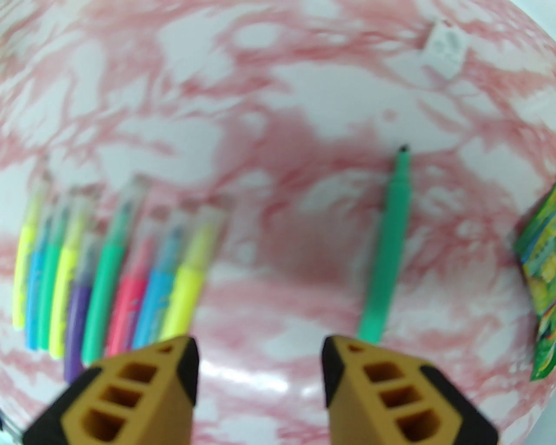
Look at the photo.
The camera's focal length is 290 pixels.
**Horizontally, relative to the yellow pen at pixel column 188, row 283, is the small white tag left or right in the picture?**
Right

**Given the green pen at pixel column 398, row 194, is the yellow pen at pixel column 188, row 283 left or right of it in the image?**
Left

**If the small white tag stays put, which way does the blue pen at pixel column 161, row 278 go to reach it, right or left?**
Right

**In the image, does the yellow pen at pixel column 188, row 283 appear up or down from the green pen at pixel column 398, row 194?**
Down

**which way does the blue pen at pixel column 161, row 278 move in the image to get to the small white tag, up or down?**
Up

